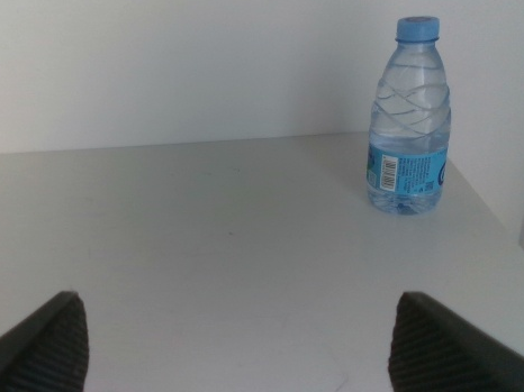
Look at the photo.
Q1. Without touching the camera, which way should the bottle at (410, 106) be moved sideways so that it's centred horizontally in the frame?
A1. left

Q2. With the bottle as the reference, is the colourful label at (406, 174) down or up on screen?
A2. down

